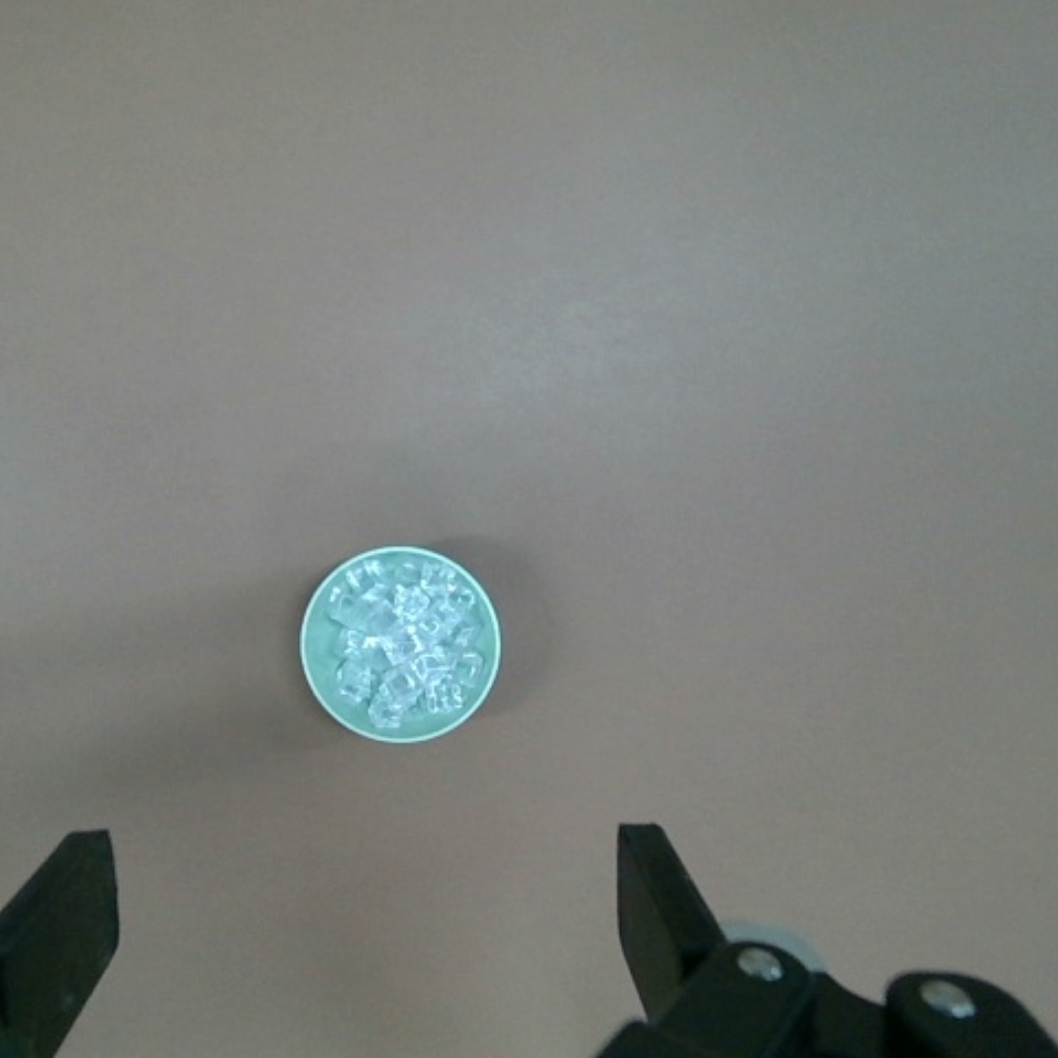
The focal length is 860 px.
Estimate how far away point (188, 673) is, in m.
0.63
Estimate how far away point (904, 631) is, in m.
0.61
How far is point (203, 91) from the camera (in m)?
0.59
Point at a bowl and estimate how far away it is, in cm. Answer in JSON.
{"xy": [320, 607], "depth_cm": 57.9}
